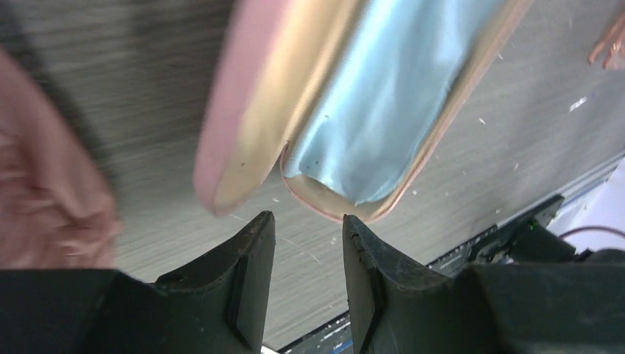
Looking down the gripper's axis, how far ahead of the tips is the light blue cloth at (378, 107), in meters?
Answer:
0.046 meters more.
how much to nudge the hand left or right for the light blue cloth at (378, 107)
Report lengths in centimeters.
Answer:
Roughly 3.5 centimeters right for the light blue cloth at (378, 107).
